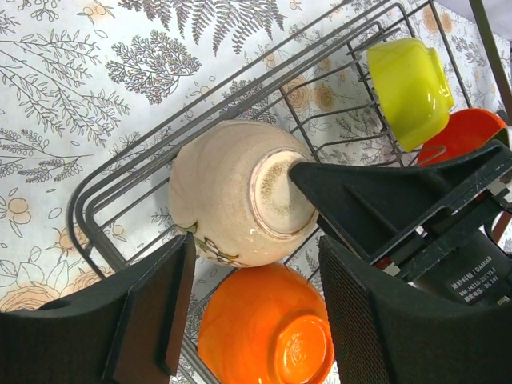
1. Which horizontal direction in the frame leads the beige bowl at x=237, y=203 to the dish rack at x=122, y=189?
left
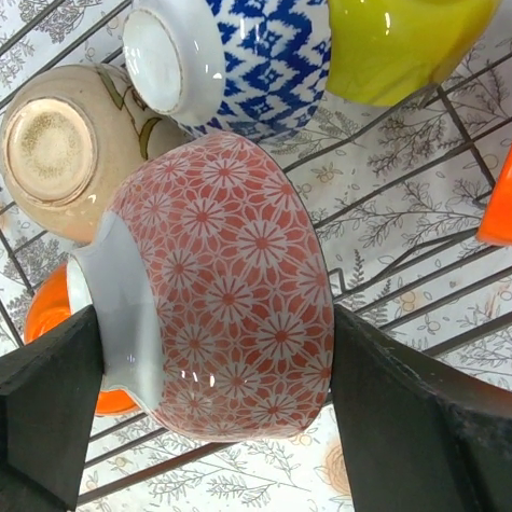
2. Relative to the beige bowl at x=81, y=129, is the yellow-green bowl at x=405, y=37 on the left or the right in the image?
right
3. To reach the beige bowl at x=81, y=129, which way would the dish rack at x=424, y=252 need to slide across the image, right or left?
left
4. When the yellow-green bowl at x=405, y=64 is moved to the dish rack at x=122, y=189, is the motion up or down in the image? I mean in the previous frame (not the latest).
down
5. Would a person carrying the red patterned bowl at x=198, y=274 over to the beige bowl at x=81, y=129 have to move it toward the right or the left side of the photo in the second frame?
left
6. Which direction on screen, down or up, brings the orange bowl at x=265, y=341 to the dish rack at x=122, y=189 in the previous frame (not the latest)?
up
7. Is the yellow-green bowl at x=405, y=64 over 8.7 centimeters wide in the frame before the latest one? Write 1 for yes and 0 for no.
0
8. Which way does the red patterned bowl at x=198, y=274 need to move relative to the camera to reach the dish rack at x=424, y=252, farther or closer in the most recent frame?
farther
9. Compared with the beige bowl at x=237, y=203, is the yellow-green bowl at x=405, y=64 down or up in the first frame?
up
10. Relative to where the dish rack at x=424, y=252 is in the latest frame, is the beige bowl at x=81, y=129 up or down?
up
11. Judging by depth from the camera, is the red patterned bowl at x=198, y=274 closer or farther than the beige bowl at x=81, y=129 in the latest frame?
closer
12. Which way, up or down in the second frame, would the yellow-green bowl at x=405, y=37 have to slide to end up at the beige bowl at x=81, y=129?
down
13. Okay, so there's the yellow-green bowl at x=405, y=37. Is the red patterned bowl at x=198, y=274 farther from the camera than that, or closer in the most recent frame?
closer
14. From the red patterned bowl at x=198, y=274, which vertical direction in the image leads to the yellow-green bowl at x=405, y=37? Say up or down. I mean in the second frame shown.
up
